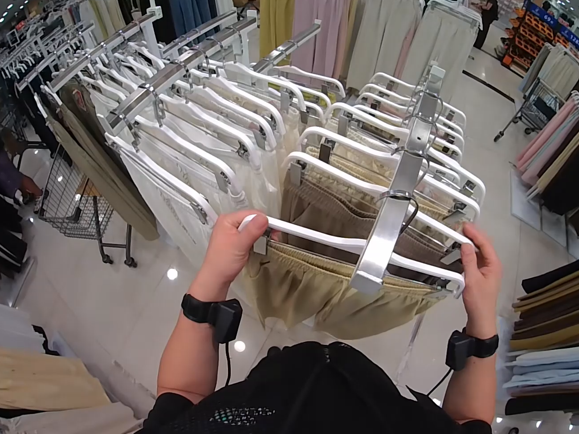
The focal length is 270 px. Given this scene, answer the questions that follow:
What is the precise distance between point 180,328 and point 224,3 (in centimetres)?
309.3

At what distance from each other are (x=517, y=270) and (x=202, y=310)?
2236 millimetres

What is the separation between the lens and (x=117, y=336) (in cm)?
138.9

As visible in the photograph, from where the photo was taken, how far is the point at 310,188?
0.48 metres

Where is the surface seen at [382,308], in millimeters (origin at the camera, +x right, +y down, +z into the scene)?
(193, 191, 525)

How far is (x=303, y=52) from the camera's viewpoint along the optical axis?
1.79 meters

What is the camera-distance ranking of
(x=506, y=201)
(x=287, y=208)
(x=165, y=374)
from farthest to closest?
(x=506, y=201) > (x=287, y=208) > (x=165, y=374)

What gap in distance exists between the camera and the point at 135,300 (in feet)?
5.12

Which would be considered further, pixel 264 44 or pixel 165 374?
pixel 264 44

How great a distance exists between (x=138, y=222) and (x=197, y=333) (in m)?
1.06

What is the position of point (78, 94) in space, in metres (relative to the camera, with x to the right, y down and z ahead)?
(-0.825, -0.473, 0.738)

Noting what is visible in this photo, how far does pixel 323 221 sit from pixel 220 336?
0.940 feet

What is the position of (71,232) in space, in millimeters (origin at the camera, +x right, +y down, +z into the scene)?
(-1203, 74, 1147)

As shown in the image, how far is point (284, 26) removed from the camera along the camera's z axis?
179.8 centimetres

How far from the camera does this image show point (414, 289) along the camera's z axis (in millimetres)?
391

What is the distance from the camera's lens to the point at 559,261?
152.9cm

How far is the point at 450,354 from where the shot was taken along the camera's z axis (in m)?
0.33

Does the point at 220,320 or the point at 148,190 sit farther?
the point at 148,190

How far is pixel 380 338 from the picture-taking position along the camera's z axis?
151.9 cm

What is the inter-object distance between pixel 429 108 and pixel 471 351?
0.39 metres

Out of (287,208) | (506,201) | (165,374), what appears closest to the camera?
(165,374)

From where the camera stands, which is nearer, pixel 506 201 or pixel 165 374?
pixel 165 374

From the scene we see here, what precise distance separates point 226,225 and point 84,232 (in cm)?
128.5
